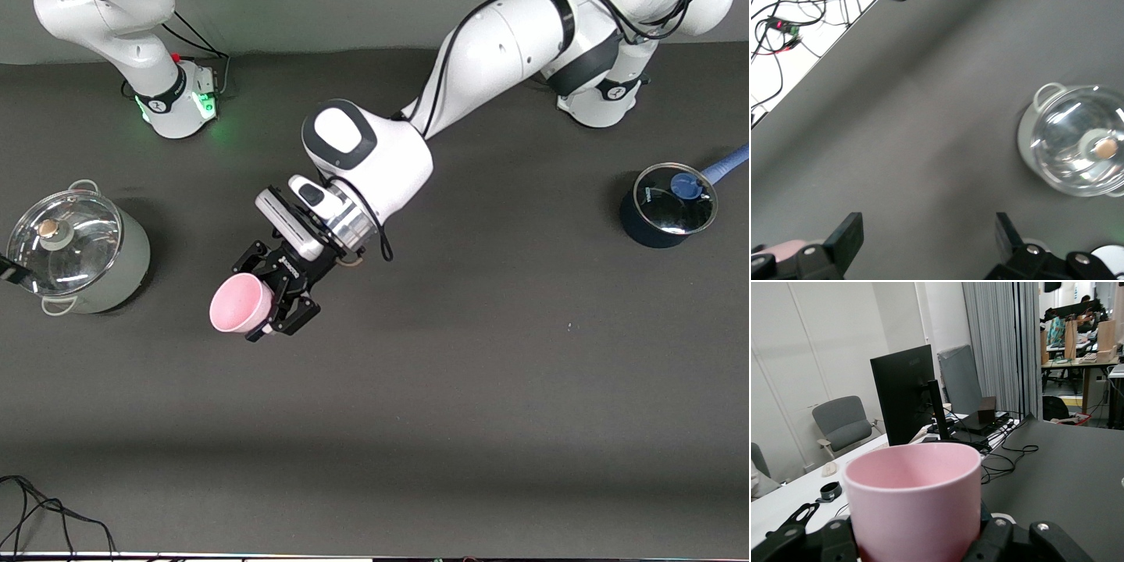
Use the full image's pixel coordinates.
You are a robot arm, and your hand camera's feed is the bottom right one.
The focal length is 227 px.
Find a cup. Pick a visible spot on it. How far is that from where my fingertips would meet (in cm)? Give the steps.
Where the fingertips would meet: at (925, 509), depth ~ 16.4 cm
Cup: at (915, 498), depth ~ 8.7 cm
Ahead = object depth - fingertip depth = 8.7 - 16.4 = -7.7 cm
Right of the fingertips ~ 0.1 cm
Down from the fingertips ~ -3.4 cm
Total distance = sqrt(ahead**2 + right**2 + down**2) = sqrt((-7.7)**2 + 0.1**2 + (-3.4)**2) = 8.4 cm
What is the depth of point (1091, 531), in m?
0.524
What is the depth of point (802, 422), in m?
2.025
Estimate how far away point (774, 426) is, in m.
1.880
